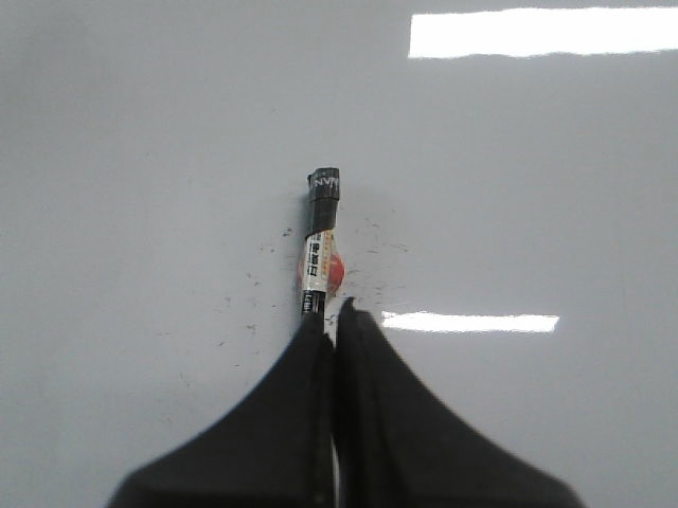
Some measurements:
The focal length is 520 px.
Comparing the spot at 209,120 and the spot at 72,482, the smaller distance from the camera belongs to the spot at 72,482.
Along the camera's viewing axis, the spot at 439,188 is 14.0in out.
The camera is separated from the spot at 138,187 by 14.1in.
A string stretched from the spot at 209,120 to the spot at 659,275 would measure 12.7in.
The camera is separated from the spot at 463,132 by 14.4in.
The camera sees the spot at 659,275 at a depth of 13.5in.
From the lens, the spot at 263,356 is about 13.1in away.
